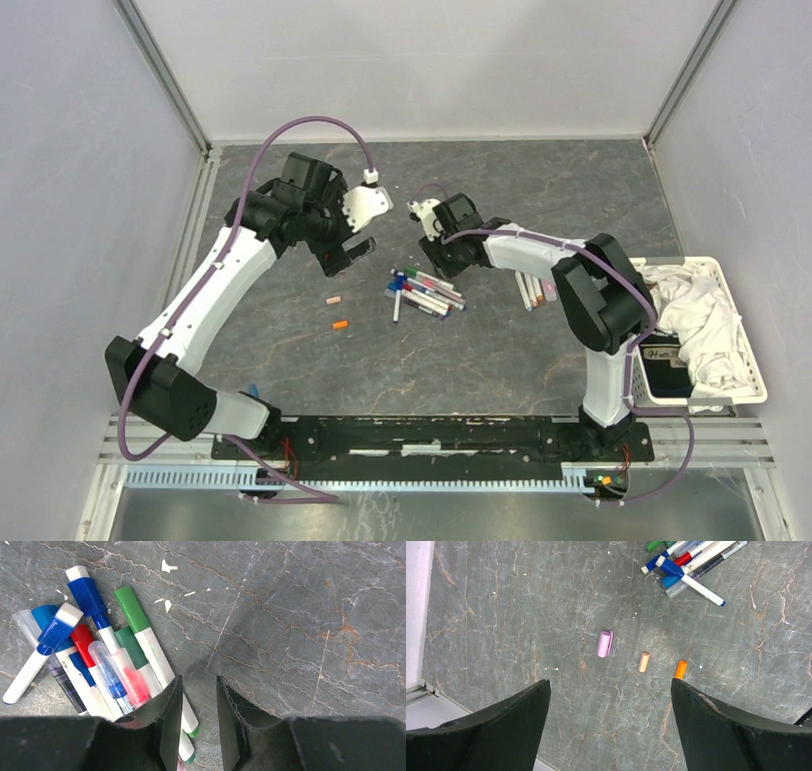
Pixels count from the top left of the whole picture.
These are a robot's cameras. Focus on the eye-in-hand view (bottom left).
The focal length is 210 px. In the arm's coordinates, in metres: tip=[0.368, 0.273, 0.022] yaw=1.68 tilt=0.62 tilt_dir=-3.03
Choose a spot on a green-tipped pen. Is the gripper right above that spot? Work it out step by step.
Green-tipped pen: pixel (144, 632)
Spot straight below the gripper: (199, 674)
Offset right in the picture ≈ -0.037 m
Offset up in the picture ≈ 0.034 m
Picture right, in the arm's axes = (cos(yaw), sin(yaw)) = (cos(1.68), sin(1.68)) = (-0.109, 0.994)
Picture up, in the arm's axes = (-sin(yaw), cos(yaw)) = (-0.994, -0.109)
Move = offset right · picture right + offset up · picture up = -0.037 · (-0.109, 0.994) + 0.034 · (-0.994, -0.109) = (-0.030, -0.040) m
Goal = tip + move = (0.368, 0.273) + (-0.030, -0.040) = (0.338, 0.233) m
Distance to move = √((-0.030)² + (-0.040)²) = 0.050 m
Lined up (within 0.02 m)? 0.050 ≥ 0.02, so no
